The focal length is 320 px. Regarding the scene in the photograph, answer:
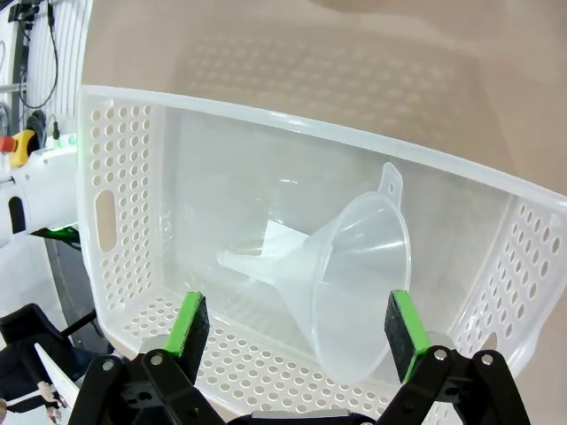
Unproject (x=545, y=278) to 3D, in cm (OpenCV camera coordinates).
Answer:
(11.2, 2.6, 10.5)

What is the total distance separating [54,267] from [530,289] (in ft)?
9.20

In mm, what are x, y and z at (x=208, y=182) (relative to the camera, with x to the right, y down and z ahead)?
(-59, -28, 244)

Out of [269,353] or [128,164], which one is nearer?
[128,164]

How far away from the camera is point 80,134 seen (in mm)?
182

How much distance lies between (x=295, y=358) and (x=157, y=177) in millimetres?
197

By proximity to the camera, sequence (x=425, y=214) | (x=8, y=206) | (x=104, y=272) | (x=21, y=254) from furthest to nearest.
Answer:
1. (x=21, y=254)
2. (x=8, y=206)
3. (x=104, y=272)
4. (x=425, y=214)

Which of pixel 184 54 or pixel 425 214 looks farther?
pixel 184 54

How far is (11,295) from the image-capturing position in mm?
1959

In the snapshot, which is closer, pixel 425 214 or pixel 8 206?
pixel 425 214

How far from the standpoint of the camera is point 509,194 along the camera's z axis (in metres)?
0.16

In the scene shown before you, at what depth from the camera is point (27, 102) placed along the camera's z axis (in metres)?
0.58

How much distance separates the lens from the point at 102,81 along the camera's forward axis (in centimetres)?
26.0

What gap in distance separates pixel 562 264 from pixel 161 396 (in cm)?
15.2

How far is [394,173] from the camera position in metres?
0.18

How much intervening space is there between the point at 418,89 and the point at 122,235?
24.5cm

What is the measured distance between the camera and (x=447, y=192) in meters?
0.17

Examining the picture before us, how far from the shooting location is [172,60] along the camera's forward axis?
222mm

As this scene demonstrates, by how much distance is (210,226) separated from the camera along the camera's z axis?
25.7 cm

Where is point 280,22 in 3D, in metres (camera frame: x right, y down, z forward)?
(-0.003, -0.127, 0.181)

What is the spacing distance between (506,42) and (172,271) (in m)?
0.32

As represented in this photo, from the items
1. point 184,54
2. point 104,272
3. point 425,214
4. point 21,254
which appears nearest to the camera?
point 425,214

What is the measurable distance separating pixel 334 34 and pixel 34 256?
9.320ft
